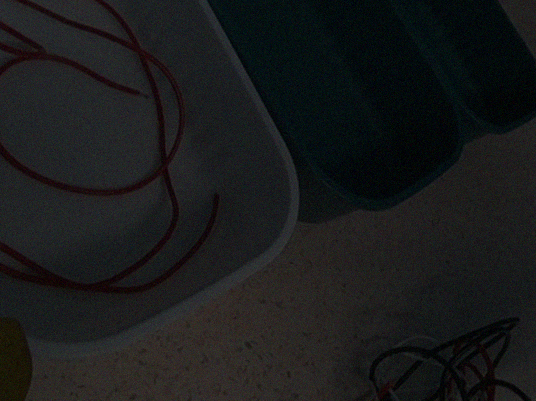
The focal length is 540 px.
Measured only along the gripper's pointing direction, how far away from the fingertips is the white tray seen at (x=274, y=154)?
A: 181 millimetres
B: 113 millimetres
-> A
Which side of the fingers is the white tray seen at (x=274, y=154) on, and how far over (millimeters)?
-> Left by 11 millimetres.
